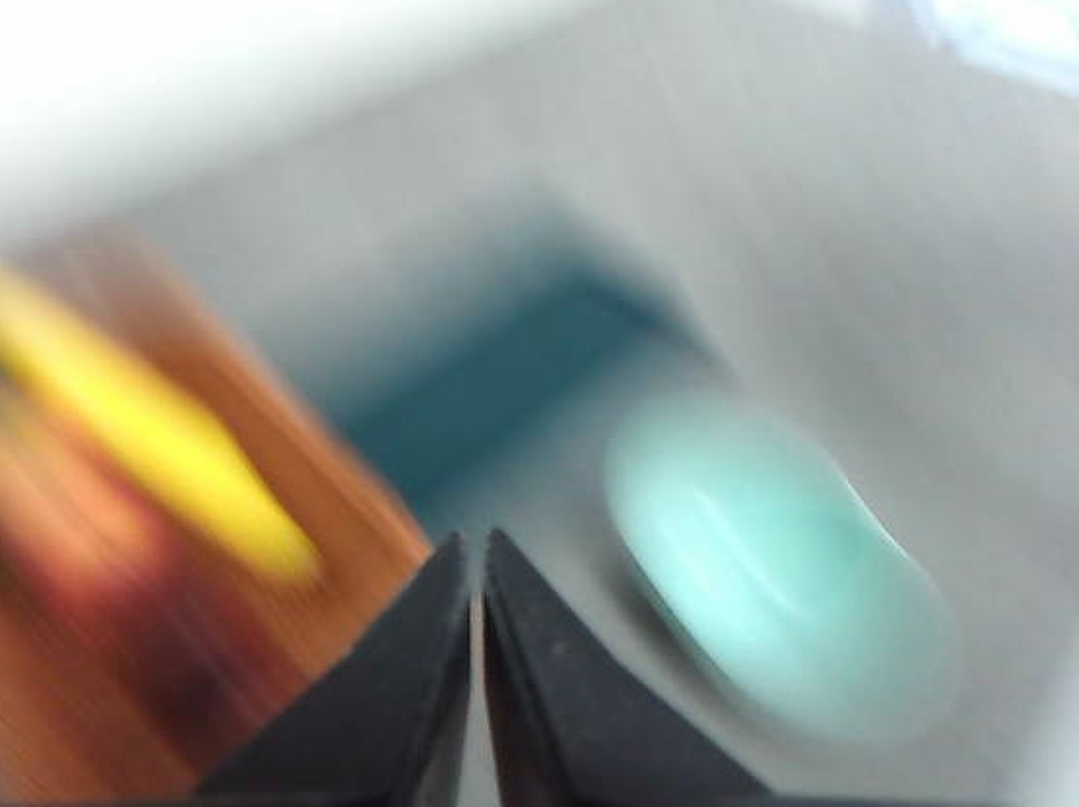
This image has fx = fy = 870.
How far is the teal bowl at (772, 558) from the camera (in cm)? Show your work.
Real span ≈ 20.9 cm
Edges: (636, 411), (901, 724)
Apparent span = √((901 − 636)² + (724 − 411)²) = 410 px
Depth = focal length × real span ÷ apparent span = 870 × 20.9 ÷ 410 = 44.3 cm
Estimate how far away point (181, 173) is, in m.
0.689
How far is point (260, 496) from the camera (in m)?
0.455
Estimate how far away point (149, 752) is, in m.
0.375
